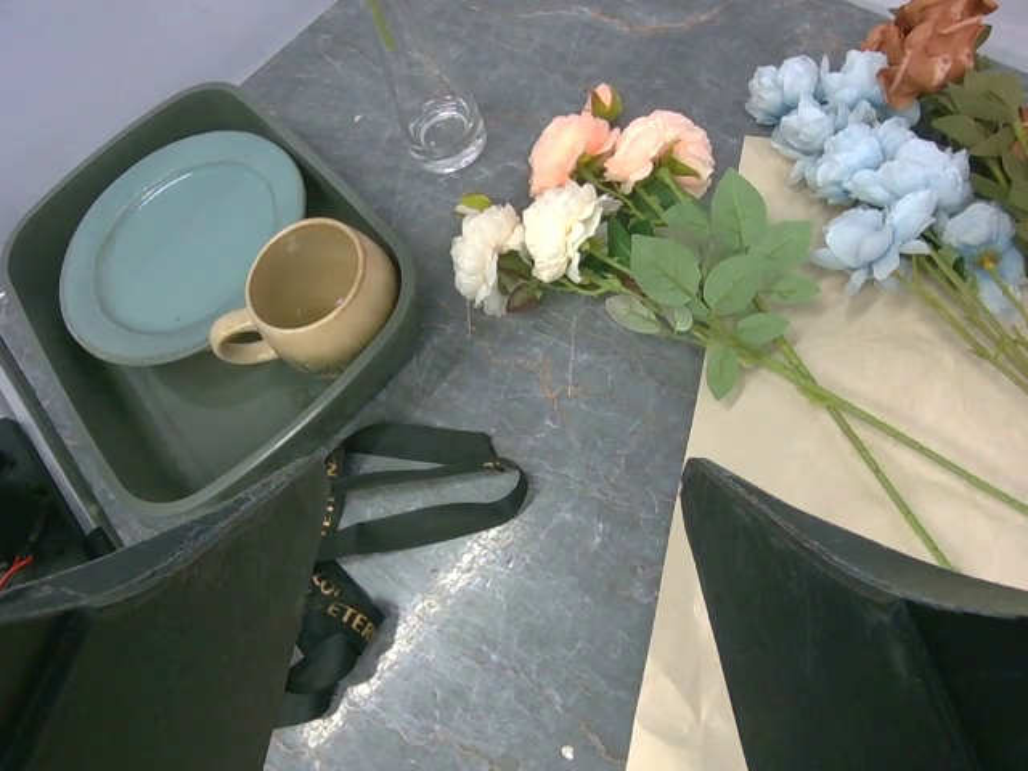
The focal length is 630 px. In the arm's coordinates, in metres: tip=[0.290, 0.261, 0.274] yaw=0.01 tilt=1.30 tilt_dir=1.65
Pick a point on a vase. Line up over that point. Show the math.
Vase: at (437, 111)
Going straight down, the gripper lands at: (598, 593)
Offset right in the image ≈ -0.102 m
Offset up in the image ≈ 0.367 m
Image right, in the arm's axes = (cos(yaw), sin(yaw)) = (cos(0.01), sin(0.01)) = (1.000, 0.010)
Image up, in the arm's axes = (-sin(yaw), cos(yaw)) = (-0.010, 1.000)
Move = offset right × image right + offset up × image up = -0.102 × (1.000, 0.010) + 0.367 × (-0.010, 1.000) = (-0.106, 0.366) m
New position = tip + move = (0.290, 0.261) + (-0.106, 0.366) = (0.184, 0.627) m
Distance to move = √((-0.106)² + 0.366²) = 0.381 m
Lined up before moving (within 0.02 m)? 0.381 ≥ 0.02, so no
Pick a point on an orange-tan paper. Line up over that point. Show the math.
Orange-tan paper: at (872, 346)
Going straight down, the gripper lands at: (598, 593)
Offset right in the image ≈ 0.183 m
Offset up in the image ≈ 0.143 m
Image right, in the arm's axes = (cos(yaw), sin(yaw)) = (cos(0.01), sin(0.01)) = (1.000, 0.010)
Image up, in the arm's axes = (-sin(yaw), cos(yaw)) = (-0.010, 1.000)
Move = offset right × image right + offset up × image up = 0.183 × (1.000, 0.010) + 0.143 × (-0.010, 1.000) = (0.182, 0.145) m
New position = tip + move = (0.290, 0.261) + (0.182, 0.145) = (0.472, 0.406) m
Distance to move = √(0.182² + 0.145²) = 0.233 m
Lined up before moving (within 0.02 m)? 0.233 ≥ 0.02, so no
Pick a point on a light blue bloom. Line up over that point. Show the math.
Light blue bloom: at (864, 240)
Going straight down, the gripper lands at: (598, 593)
Offset right in the image ≈ 0.174 m
Offset up in the image ≈ 0.187 m
Image right, in the arm's axes = (cos(yaw), sin(yaw)) = (cos(0.01), sin(0.01)) = (1.000, 0.010)
Image up, in the arm's axes = (-sin(yaw), cos(yaw)) = (-0.010, 1.000)
Move = offset right × image right + offset up × image up = 0.174 × (1.000, 0.010) + 0.187 × (-0.010, 1.000) = (0.172, 0.189) m
New position = tip + move = (0.290, 0.261) + (0.172, 0.189) = (0.462, 0.450) m
Distance to move = √(0.172² + 0.189²) = 0.256 m
Lined up before moving (within 0.02 m)? 0.256 ≥ 0.02, so no
